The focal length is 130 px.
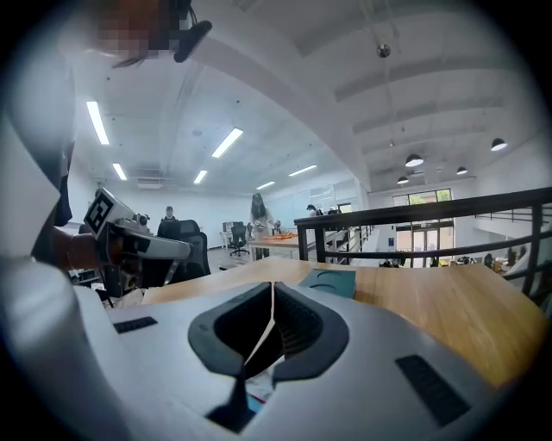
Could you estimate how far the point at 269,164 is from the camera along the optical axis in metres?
5.397

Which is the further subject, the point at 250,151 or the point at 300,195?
the point at 300,195

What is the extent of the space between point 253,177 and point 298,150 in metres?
2.723

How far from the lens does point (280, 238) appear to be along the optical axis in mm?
1866

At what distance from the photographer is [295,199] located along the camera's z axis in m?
5.882

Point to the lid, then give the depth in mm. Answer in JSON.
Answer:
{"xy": [328, 281], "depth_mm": 348}

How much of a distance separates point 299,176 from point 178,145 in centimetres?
485.1

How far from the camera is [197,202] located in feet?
17.399

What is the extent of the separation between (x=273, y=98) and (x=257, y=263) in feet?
4.714

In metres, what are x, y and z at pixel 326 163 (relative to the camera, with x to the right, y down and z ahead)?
(2.128, -2.317, 5.008)

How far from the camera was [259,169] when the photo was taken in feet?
18.552

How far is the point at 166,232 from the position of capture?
880 millimetres

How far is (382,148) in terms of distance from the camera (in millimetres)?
3675

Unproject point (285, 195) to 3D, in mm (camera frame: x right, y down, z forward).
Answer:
(501, -1127, 6145)

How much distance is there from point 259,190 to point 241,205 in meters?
1.172

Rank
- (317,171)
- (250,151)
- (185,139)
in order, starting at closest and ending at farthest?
(185,139) < (250,151) < (317,171)

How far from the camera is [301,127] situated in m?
3.263

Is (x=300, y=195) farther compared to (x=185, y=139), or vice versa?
(x=300, y=195)
